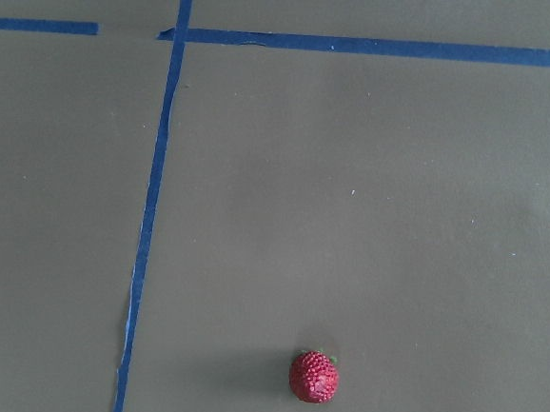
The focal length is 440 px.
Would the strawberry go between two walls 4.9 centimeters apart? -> yes
